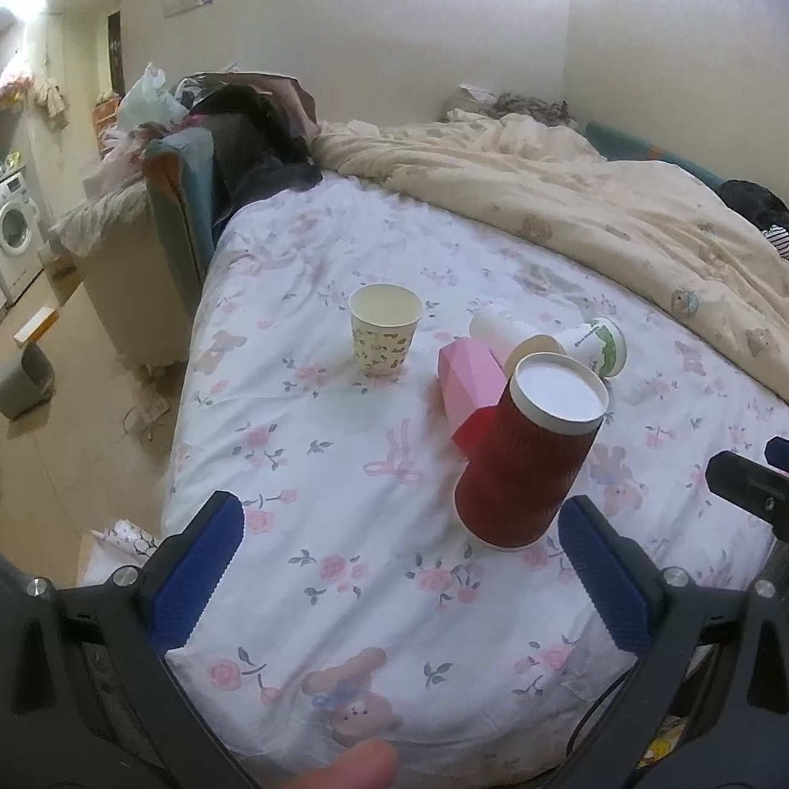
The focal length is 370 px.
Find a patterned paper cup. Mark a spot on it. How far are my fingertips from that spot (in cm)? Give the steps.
Where the fingertips would meet: pixel (398, 486), depth ≈ 13.1 cm
Patterned paper cup: pixel (385, 313), depth ≈ 33.8 cm
Forward = object depth - fingertip depth = 33.8 - 13.1 = 20.7 cm
Right of the fingertips ≈ -1.3 cm
Down from the fingertips ≈ -10.4 cm
Total distance = √(forward² + right² + down²) = √(20.7² + (-1.3)² + (-10.4)²) = 23.2 cm
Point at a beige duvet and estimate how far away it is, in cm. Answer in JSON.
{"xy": [641, 223], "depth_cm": 60.4}
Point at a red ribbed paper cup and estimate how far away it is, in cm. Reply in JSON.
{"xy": [517, 480], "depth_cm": 21.4}
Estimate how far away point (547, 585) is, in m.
0.229
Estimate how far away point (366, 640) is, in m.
0.191
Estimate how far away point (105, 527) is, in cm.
67.4
